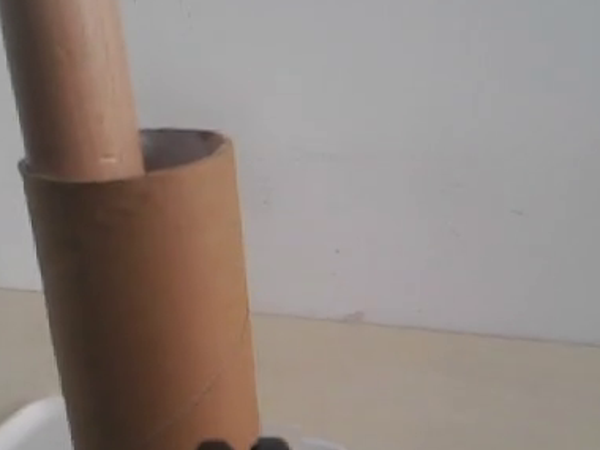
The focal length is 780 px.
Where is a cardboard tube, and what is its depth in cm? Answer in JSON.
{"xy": [141, 256], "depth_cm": 16.5}
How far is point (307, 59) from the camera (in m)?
0.596
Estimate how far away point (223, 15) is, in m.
0.608
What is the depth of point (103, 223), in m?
0.163
